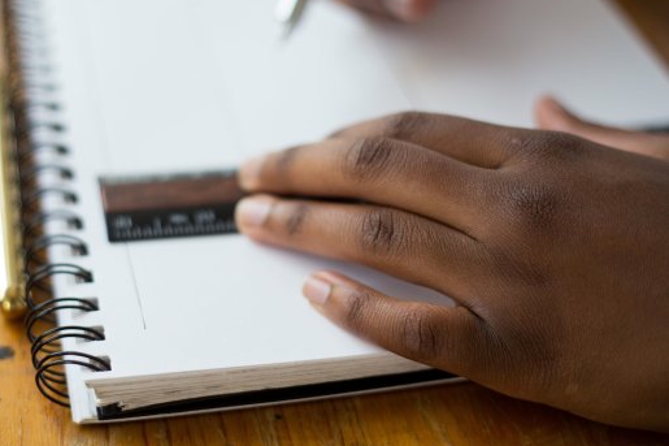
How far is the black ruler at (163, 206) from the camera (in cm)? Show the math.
Opposite edges: (102, 204), (244, 194)
Actual size ≈ 4.3 cm
Size in pixels = √((244 − 102)² + (204 − 194)²) = 142 px
Focal length ≈ 1530 px
Depth = focal length × actual size ÷ size in pixels = 1530 × 4.3 ÷ 142 = 46.3 cm
